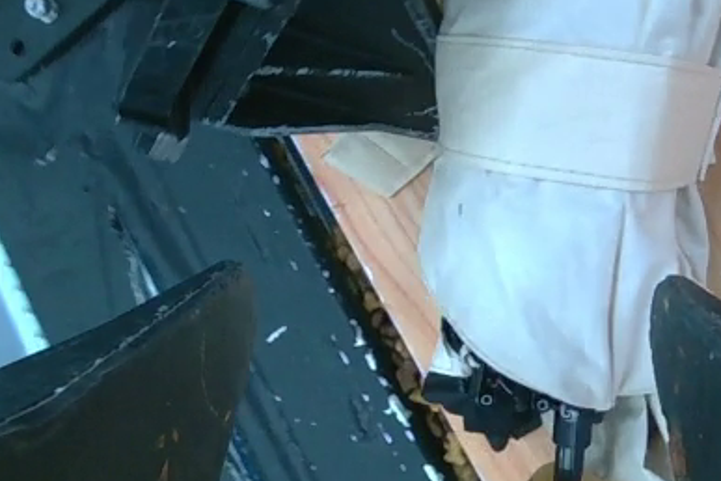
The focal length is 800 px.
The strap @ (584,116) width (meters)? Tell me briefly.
To fit around the strap @ (584,116), the fingers should spread 0.030 metres.
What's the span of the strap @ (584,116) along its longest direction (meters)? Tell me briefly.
Physically, the strap @ (584,116) is about 0.067 metres in length.
